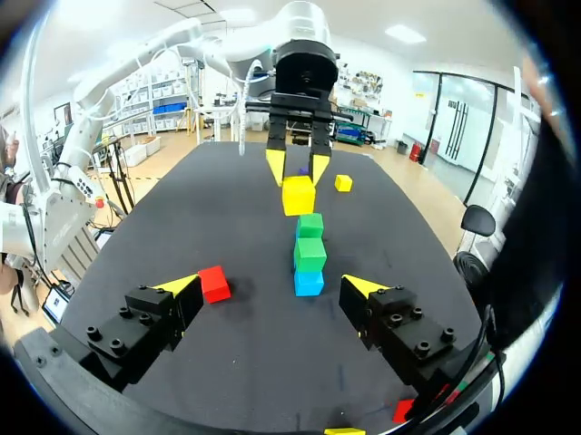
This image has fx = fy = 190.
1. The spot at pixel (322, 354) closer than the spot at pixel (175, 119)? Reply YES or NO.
YES
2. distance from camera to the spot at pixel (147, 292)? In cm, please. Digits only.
6.3
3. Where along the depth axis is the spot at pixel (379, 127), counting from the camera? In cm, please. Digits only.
372.8
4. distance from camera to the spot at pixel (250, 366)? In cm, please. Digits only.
14.5
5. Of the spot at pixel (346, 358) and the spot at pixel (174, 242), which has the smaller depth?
spot at pixel (346, 358)
